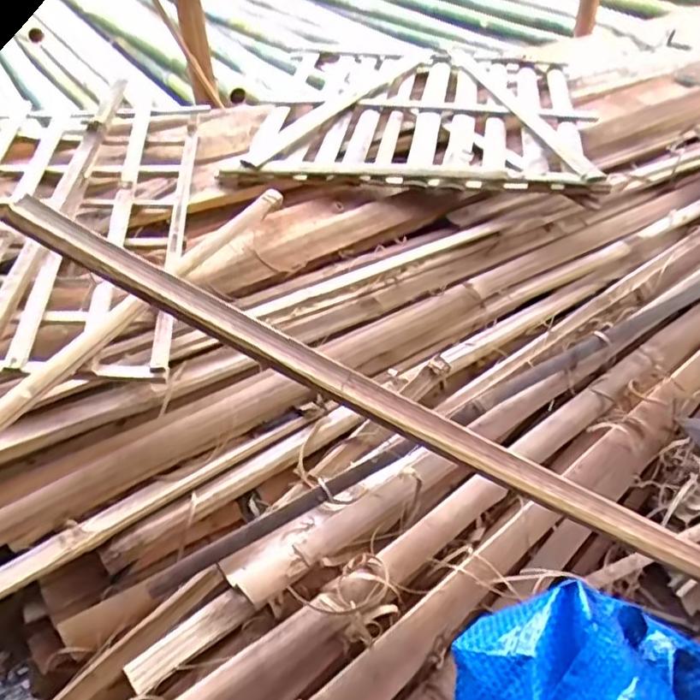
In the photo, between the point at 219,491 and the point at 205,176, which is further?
the point at 205,176

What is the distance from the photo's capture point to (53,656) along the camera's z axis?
0.525m

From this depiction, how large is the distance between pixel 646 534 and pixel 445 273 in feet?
1.577

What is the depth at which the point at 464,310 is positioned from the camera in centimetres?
73.2

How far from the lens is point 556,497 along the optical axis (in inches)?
12.59

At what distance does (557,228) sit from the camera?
83.8 centimetres

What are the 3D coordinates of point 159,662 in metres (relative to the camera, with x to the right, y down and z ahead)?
(-0.146, 0.241, 0.503)

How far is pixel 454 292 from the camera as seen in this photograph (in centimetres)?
73.6

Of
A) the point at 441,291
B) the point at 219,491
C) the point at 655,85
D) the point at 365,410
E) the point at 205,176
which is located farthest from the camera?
the point at 655,85

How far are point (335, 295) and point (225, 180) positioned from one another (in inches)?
9.72

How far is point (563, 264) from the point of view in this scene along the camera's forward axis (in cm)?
79.9

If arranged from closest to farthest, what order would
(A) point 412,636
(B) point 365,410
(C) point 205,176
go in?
(B) point 365,410, (A) point 412,636, (C) point 205,176

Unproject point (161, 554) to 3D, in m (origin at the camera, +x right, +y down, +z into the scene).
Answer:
(-0.162, 0.176, 0.563)

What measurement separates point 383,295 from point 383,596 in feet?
1.079

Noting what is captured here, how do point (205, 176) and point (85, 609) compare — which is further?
point (205, 176)

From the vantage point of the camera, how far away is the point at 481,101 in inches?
38.86

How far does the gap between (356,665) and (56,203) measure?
585 millimetres

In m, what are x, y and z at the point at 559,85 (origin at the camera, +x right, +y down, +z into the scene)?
(0.340, -0.431, 1.064)

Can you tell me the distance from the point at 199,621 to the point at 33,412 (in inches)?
9.56

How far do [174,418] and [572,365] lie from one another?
41.0cm

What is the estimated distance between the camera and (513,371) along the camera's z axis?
68.7 centimetres

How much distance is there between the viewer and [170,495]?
0.577m
